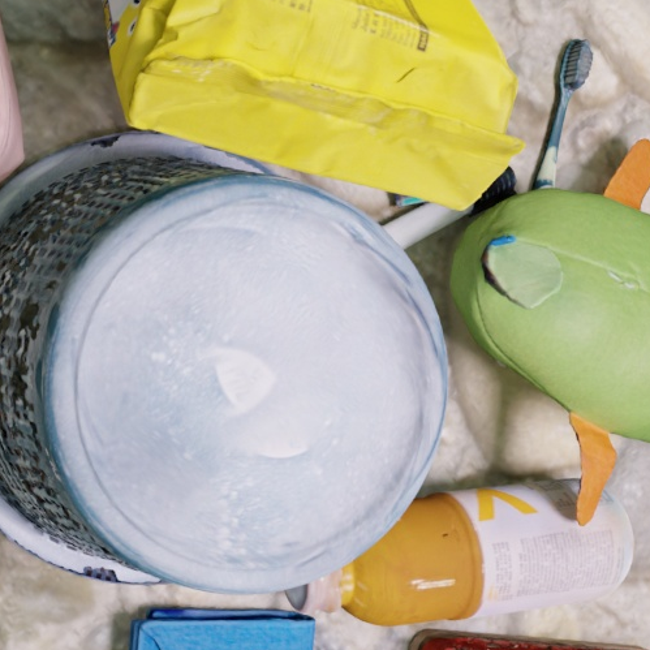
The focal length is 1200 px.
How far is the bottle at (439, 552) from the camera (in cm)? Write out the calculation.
Opposite edges: (285, 592), (634, 548)
Physical span ≈ 18.7 cm
Span in pixels = √((634 − 285)² + (592 − 548)²) = 352 px
Distance from the camera = focal length × physical span / span in pixels = 1200 × 18.7 / 352 = 63.8 cm
